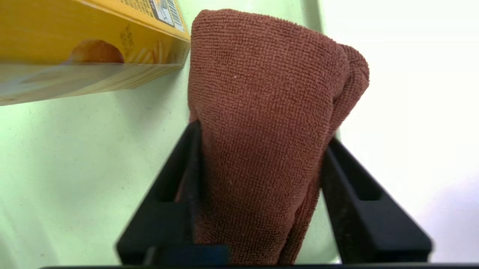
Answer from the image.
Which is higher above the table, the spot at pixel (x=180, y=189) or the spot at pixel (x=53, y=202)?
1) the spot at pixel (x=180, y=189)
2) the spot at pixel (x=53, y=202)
1
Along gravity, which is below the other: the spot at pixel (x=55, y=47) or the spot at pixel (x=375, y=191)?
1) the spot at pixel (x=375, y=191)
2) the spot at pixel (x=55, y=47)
1
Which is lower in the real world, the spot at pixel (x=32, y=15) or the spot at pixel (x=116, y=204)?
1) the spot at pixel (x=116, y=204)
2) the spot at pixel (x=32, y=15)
1
